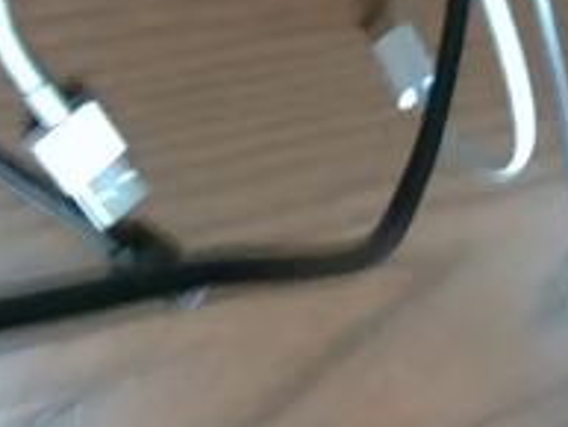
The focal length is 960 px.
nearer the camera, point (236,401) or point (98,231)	Point (98,231).
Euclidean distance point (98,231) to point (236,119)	39 mm.
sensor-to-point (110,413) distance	220 mm.
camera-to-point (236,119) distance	213 mm.
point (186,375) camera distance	229 mm.
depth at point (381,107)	237 mm.
